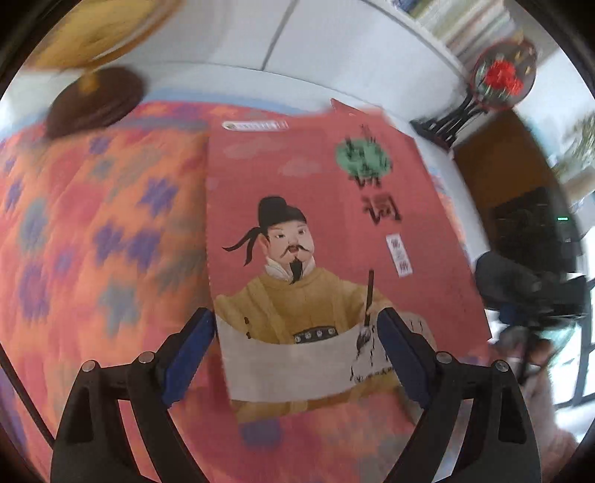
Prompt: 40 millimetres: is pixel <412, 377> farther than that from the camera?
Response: yes

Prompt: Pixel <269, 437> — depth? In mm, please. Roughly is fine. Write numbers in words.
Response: one hundred ten millimetres

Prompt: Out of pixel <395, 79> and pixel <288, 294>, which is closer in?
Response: pixel <288, 294>

